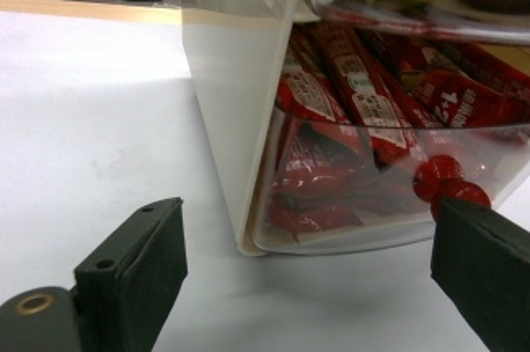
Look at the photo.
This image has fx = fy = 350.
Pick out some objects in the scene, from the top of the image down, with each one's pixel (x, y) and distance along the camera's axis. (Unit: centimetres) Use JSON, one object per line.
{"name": "red snack packet", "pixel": [397, 52], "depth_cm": 16.2}
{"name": "red snack packet", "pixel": [304, 92], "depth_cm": 11.3}
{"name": "red snack packet", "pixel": [366, 96], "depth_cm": 12.5}
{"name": "red snack packet", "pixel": [457, 100], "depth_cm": 13.6}
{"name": "red snack packet", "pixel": [434, 139], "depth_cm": 11.2}
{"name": "red snack packet", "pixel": [353, 168], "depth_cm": 11.4}
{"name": "red snack packet", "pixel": [305, 171], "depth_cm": 10.9}
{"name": "red snack packet", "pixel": [282, 212], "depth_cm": 11.5}

